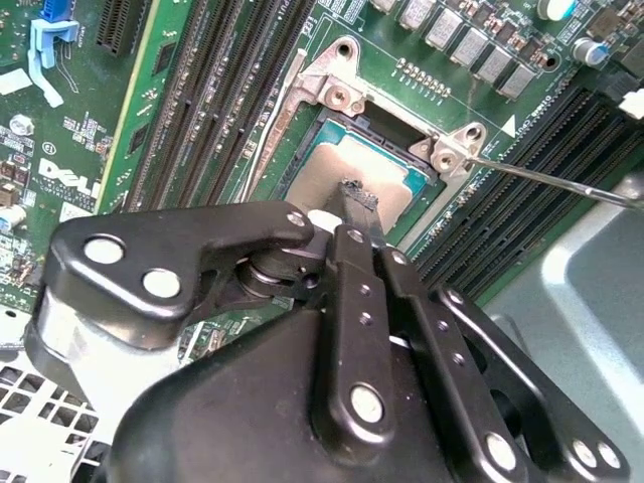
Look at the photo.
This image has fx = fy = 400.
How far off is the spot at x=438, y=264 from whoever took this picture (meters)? 0.178m
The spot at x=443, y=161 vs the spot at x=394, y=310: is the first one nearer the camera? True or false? False
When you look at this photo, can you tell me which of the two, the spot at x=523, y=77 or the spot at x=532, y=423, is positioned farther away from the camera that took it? The spot at x=523, y=77
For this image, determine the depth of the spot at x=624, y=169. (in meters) 0.154m
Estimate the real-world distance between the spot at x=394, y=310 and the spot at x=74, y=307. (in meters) 0.075m
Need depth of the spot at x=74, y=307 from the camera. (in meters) 0.067m
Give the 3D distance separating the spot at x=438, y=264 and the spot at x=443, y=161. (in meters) 0.051m
